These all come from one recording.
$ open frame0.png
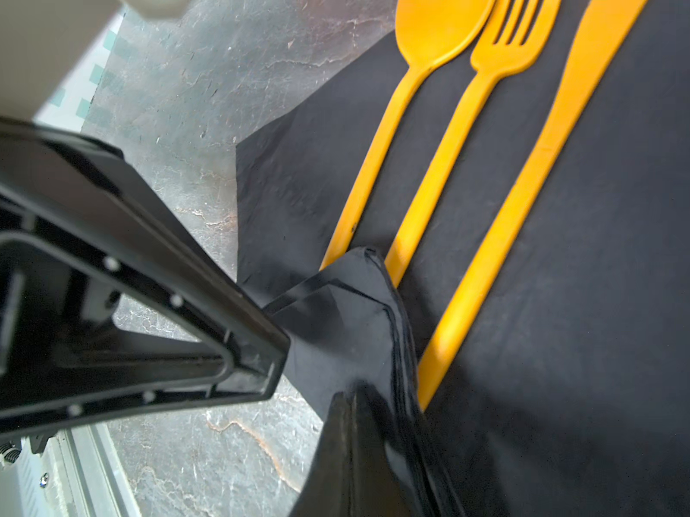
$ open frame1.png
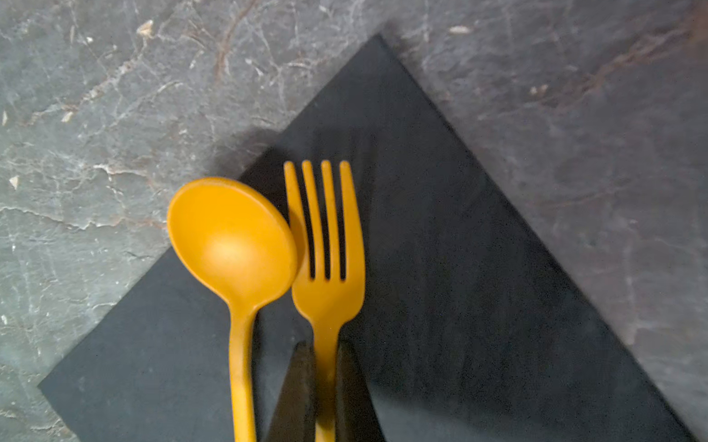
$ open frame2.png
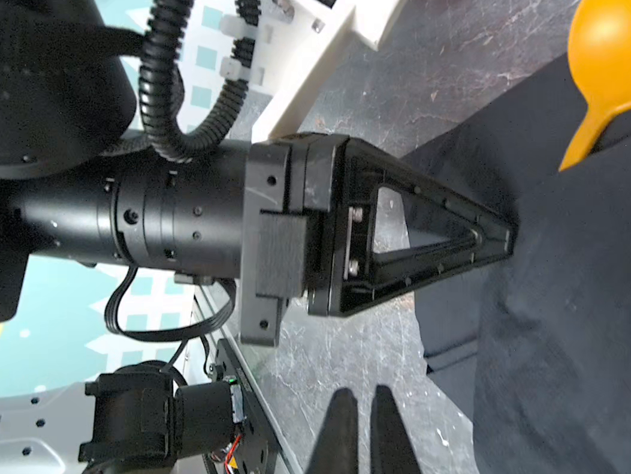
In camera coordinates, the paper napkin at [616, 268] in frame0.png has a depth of 76 millimeters.
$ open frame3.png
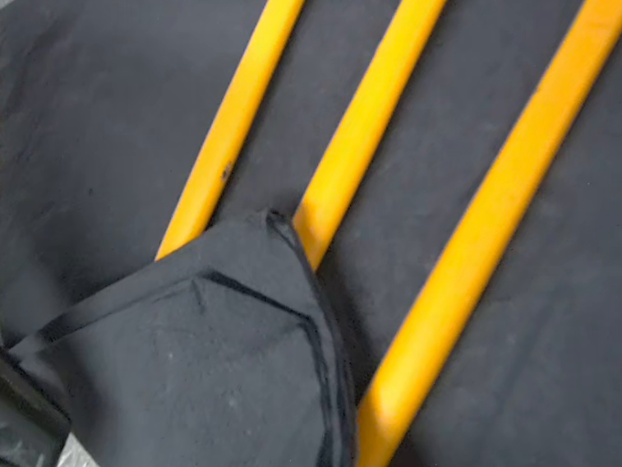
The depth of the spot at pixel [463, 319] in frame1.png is 96 millimeters.
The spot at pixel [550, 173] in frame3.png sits 98 millimeters from the camera.
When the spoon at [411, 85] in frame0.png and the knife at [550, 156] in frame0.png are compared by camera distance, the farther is the spoon.
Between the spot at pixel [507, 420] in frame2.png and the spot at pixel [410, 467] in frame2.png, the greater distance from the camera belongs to the spot at pixel [507, 420] in frame2.png.
